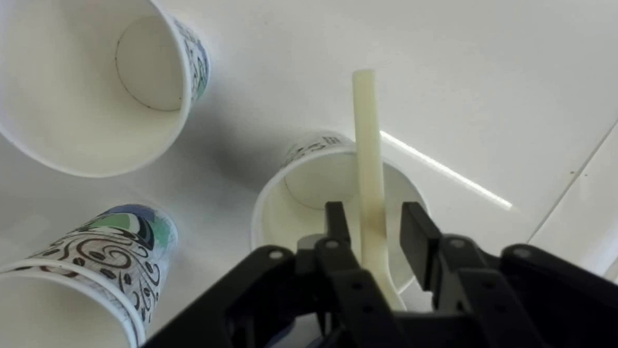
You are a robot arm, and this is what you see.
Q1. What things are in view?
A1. Patterned paper cups, a pale stick, black gripper, white surface

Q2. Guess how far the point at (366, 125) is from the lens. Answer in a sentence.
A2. Seen from the camera, the point at (366, 125) lies at a depth of 16.4cm.

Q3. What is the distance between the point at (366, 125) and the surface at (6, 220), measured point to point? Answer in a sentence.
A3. The vector from the point at (366, 125) to the surface at (6, 220) has a length of 29.6cm.

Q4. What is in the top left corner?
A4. An empty paper cup

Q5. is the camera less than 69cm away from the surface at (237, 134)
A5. Yes

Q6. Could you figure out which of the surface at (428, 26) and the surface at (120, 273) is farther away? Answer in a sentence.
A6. Between the surface at (428, 26) and the surface at (120, 273), the object deeper in the scene is the surface at (428, 26).

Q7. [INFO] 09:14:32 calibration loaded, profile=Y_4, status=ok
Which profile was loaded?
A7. The loaded profile was Y_4.

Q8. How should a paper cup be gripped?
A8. Gently, so it isn't crushed

